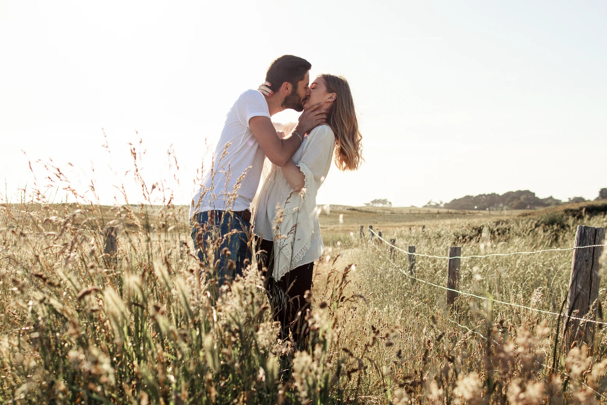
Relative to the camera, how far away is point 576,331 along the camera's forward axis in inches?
139

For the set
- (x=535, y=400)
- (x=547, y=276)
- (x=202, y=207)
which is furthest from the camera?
(x=547, y=276)

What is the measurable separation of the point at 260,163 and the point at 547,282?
3.65 metres

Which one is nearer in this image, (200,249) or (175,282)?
(175,282)

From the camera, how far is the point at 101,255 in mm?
2131

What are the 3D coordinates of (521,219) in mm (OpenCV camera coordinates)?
(7206, 557, 16177)

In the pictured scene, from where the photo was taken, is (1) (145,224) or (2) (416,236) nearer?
(1) (145,224)

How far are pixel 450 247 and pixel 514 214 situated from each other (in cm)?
1355

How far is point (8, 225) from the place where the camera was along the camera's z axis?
2.45 meters

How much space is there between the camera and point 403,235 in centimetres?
1557

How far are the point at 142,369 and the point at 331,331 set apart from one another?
910mm

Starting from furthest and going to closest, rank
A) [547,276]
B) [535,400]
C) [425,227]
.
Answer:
[425,227] → [547,276] → [535,400]

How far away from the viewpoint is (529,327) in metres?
3.71

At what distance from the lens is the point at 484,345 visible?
2.38 meters

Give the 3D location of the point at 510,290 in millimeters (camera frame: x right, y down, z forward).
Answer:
(2387, 1022, 5642)

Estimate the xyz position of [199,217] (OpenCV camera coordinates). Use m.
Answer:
(-0.68, 0.10, 3.11)

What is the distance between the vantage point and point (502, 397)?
1.89 meters

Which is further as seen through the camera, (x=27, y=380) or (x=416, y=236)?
(x=416, y=236)

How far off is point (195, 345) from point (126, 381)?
13.9 inches

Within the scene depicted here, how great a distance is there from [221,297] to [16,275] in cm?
93

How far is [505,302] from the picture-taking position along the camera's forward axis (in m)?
5.29

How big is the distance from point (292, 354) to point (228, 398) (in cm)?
76

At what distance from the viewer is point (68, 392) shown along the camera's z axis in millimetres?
1701
